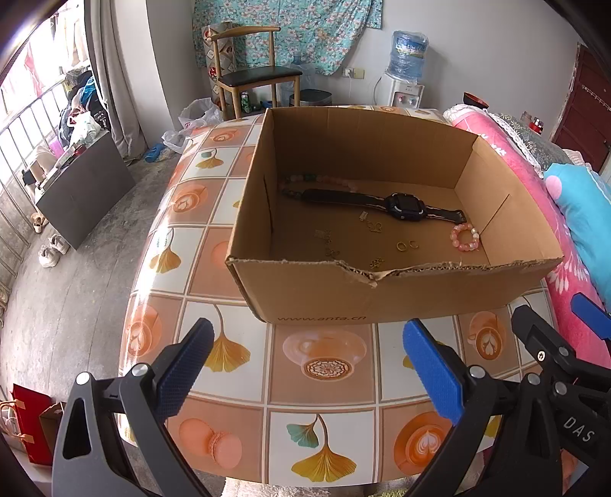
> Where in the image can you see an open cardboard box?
column 324, row 294
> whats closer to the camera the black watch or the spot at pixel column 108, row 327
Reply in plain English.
The black watch.
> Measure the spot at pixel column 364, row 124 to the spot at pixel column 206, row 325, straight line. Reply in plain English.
I'd say 286 millimeters.
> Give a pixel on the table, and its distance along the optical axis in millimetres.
column 324, row 386, 187 millimeters
